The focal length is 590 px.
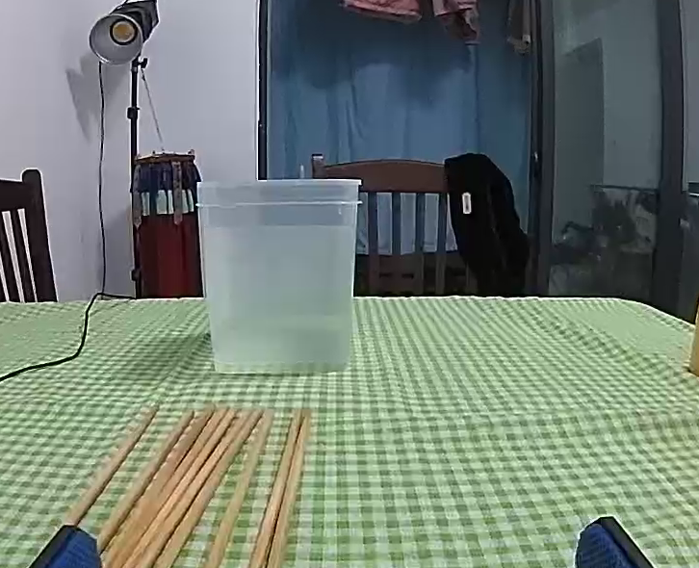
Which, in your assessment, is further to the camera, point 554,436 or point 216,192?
point 216,192

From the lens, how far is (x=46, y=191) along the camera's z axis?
5.316ft

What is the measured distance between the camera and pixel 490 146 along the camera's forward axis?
3278 mm

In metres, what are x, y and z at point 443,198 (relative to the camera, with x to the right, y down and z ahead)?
(0.217, -0.200, 1.362)

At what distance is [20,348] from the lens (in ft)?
1.993

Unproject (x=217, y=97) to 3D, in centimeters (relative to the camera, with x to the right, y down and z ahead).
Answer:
(-46.6, -67.5, 202.0)

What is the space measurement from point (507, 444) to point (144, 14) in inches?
74.54

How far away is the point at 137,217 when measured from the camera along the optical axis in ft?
6.165

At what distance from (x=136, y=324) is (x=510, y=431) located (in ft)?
1.655

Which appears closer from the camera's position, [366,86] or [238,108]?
[238,108]

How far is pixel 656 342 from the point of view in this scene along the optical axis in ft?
2.104

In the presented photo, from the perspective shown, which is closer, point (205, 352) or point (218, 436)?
point (218, 436)

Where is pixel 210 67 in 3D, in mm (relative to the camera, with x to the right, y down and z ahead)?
(-489, -785, 1995)

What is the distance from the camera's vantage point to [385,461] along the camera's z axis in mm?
368

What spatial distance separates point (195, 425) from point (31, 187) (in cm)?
103.4

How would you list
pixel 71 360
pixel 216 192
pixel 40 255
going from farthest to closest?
pixel 40 255
pixel 71 360
pixel 216 192

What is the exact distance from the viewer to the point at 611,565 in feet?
0.284

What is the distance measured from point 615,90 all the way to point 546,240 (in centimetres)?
72.0

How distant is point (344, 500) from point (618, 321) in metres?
0.563

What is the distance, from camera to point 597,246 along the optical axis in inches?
92.88

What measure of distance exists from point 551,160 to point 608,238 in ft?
1.428

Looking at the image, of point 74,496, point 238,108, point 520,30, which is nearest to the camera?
point 74,496

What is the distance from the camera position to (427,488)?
0.331 metres
